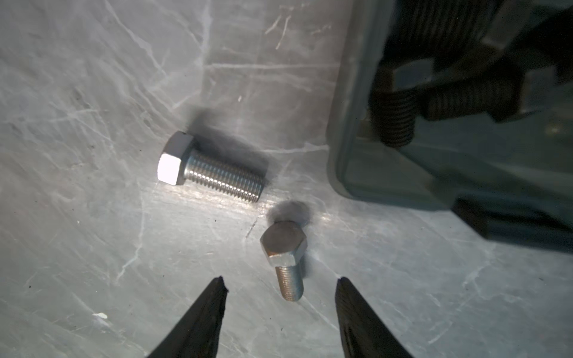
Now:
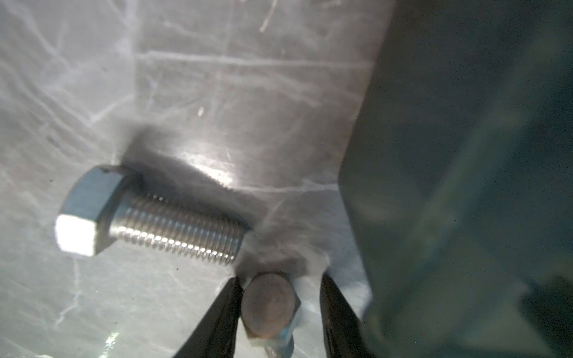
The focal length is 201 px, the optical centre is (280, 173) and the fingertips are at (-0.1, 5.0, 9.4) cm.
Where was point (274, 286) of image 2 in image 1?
[286, 228]
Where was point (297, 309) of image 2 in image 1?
[304, 240]
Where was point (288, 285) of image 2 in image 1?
[297, 227]
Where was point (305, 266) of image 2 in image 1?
[309, 216]
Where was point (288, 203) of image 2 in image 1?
[295, 161]
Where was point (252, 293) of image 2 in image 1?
[270, 230]
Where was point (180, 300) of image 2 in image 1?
[215, 251]
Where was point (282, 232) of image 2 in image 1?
[292, 185]
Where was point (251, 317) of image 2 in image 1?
[269, 242]
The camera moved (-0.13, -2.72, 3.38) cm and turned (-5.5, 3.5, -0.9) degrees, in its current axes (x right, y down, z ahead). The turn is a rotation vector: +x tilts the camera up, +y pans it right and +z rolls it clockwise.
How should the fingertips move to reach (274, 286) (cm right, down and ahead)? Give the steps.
In image 1: (286, 228)
Lens distortion: small
With the camera's turn undone = (286, 228) rotated by (5.5, -3.5, 0.9) degrees = (273, 208)
Parallax in y = 208 − 286 = -78 px
Pixels from centre = 208 − 173 = 35 px
Depth = (focal length × move down − pixels from centre × move ahead) / parallax = (201 × (-2.72) − 35 × 3.38) / (-78) = (-546.72 − 118.3) / (-78) = -665.02 / (-78) = 8.5 cm
Right of the camera ≈ -0.3 cm
Down from the camera ≈ 4.5 cm
From the fingertips = (right, down, depth) − fingertips = (-0.3, 4.5, 8.5) − (-0.1, 5.0, 9.4) = (-0.2, -0.5, -0.9) cm
If I closed now, would that point be between the fingertips? yes
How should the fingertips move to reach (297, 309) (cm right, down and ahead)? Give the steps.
In image 1: (304, 240)
Lens distortion: small
With the camera's turn undone = (304, 240) rotated by (5.5, -3.5, 0.9) degrees = (290, 219)
Parallax in y = 219 − 309 = -90 px
Pixels from centre = 219 − 173 = 46 px
Depth = (focal length × move down − pixels from centre × move ahead) / parallax = (201 × (-2.72) − 46 × 3.38) / (-90) = (-546.72 − 155.48) / (-90) = -702.2 / (-90) = 7.8 cm
Right of the camera ≈ 0.7 cm
Down from the camera ≈ 4.9 cm
From the fingertips = (right, down, depth) − fingertips = (0.7, 4.9, 7.8) − (-0.1, 5.0, 9.4) = (0.8, -0.1, -1.6) cm
If I closed now, would that point be between the fingertips? yes
